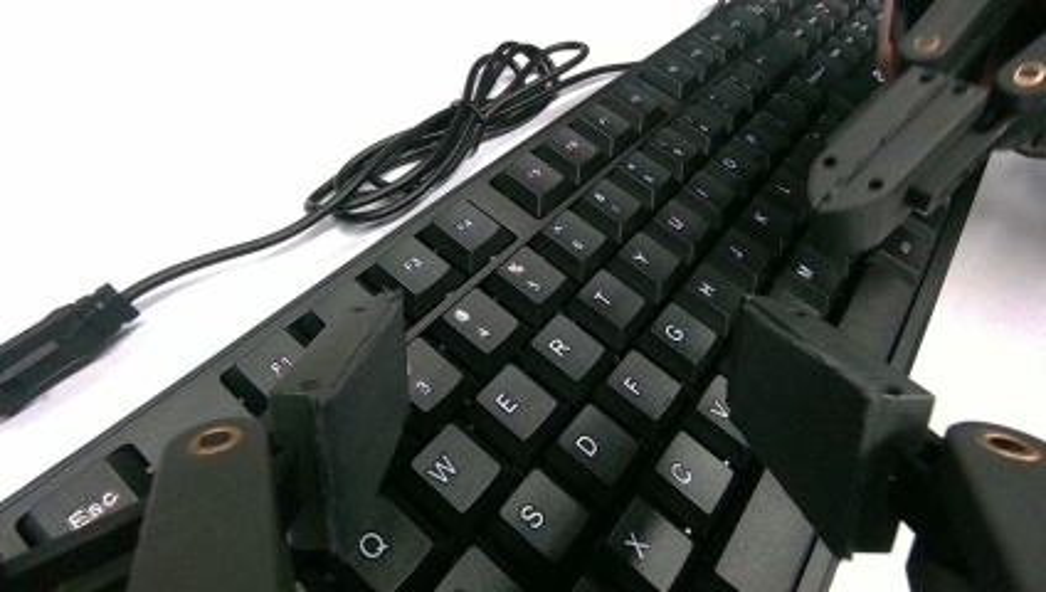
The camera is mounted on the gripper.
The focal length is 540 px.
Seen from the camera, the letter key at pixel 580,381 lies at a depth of 12.2 centimeters.
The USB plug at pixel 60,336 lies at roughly 11.9 centimeters from the camera.
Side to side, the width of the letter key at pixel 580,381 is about 1.8 centimeters.
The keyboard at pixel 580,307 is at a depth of 13.4 centimeters.
